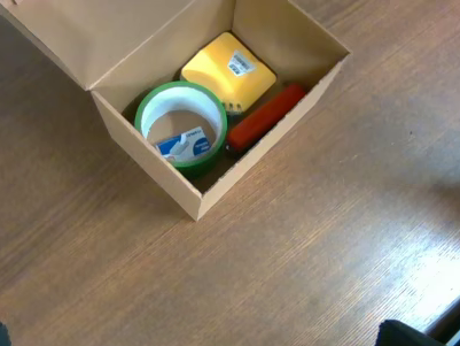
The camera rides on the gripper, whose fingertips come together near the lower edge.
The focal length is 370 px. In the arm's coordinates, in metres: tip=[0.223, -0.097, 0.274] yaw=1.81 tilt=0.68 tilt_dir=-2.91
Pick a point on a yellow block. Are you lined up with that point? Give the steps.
Yellow block: at (224, 68)
Where the gripper would land if lowered vertically: (193, 305)
Gap right in the picture ≈ 0.029 m
Gap up in the picture ≈ 0.250 m
Picture right, in the arm's axes = (cos(yaw), sin(yaw)) = (cos(1.81), sin(1.81)) = (-0.237, 0.972)
Picture up, in the arm's axes = (-sin(yaw), cos(yaw)) = (-0.972, -0.237)
Move = gap right · picture right + gap up · picture up = 0.029 · (-0.237, 0.972) + 0.250 · (-0.972, -0.237) = (-0.250, -0.031) m
Target = tip + move = (0.223, -0.097) + (-0.250, -0.031) = (-0.027, -0.128) m
Length of the move = √((-0.250)² + (-0.031)²) = 0.252 m
Lined up (within 0.02 m)? 0.252 ≥ 0.02, so no
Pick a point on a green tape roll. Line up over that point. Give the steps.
Green tape roll: at (178, 95)
Where the gripper would land if lowered vertically: (193, 305)
Gap right in the picture ≈ -0.020 m
Gap up in the picture ≈ 0.211 m
Picture right, in the arm's axes = (cos(yaw), sin(yaw)) = (cos(1.81), sin(1.81)) = (-0.237, 0.972)
Picture up, in the arm's axes = (-sin(yaw), cos(yaw)) = (-0.972, -0.237)
Move = gap right · picture right + gap up · picture up = -0.020 · (-0.237, 0.972) + 0.211 · (-0.972, -0.237) = (-0.200, -0.069) m
Target = tip + move = (0.223, -0.097) + (-0.200, -0.069) = (0.023, -0.166) m
Length of the move = √((-0.200)² + (-0.069)²) = 0.212 m
Lined up before moving (within 0.02 m)? 0.212 ≥ 0.02, so no
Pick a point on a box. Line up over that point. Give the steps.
Box: at (122, 44)
Where the gripper would land if lowered vertically: (193, 305)
Gap right in the picture ≈ -0.067 m
Gap up in the picture ≈ 0.223 m
Picture right, in the arm's axes = (cos(yaw), sin(yaw)) = (cos(1.81), sin(1.81)) = (-0.237, 0.972)
Picture up, in the arm's axes = (-sin(yaw), cos(yaw)) = (-0.972, -0.237)
Move = gap right · picture right + gap up · picture up = -0.067 · (-0.237, 0.972) + 0.223 · (-0.972, -0.237) = (-0.201, -0.118) m
Target = tip + move = (0.223, -0.097) + (-0.201, -0.118) = (0.022, -0.215) m
Length of the move = √((-0.201)² + (-0.118)²) = 0.233 m
Lined up before moving (within 0.02 m)? 0.233 ≥ 0.02, so no
